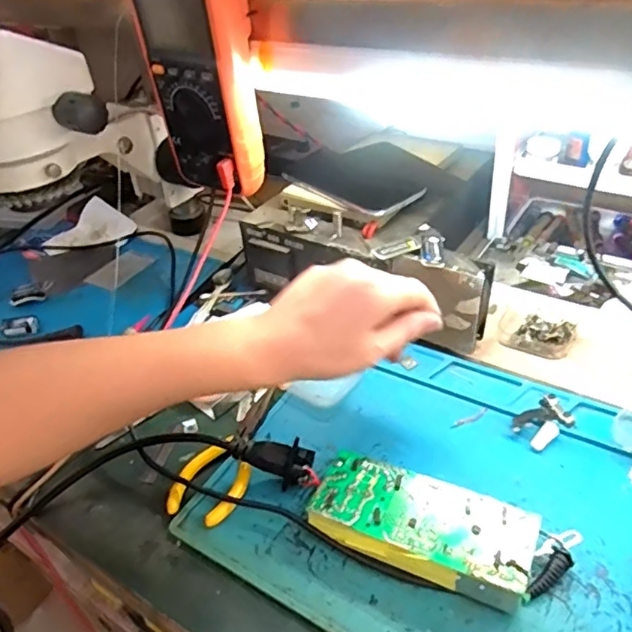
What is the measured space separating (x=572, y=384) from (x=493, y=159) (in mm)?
255

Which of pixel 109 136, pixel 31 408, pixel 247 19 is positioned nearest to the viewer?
pixel 31 408

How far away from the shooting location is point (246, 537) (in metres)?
0.38

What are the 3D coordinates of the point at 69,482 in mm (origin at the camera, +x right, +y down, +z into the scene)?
(-180, 121, 419)

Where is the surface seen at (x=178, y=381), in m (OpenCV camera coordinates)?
(-0.085, 0.040, 0.354)

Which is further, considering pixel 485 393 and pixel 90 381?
pixel 485 393

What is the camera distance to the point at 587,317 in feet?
1.72

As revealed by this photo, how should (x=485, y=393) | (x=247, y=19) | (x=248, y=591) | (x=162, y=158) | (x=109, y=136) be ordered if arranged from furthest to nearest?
(x=162, y=158)
(x=109, y=136)
(x=485, y=393)
(x=247, y=19)
(x=248, y=591)

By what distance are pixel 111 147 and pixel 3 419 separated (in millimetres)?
306

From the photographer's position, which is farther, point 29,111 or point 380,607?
point 29,111

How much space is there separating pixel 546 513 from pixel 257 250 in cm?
34.3

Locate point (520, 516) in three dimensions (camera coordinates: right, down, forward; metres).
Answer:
(0.124, 0.122, 0.353)

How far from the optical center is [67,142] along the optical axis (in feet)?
1.58

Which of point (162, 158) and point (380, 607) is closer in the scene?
point (380, 607)

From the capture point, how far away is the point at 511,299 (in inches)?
22.16

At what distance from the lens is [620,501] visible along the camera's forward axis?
0.39 metres

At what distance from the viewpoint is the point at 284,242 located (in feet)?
1.77

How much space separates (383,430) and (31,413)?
0.819ft

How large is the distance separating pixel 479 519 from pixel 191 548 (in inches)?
7.37

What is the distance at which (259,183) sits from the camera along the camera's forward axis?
50.1 centimetres

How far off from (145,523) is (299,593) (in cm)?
11.9

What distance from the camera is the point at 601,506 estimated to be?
384 mm

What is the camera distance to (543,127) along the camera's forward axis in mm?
564
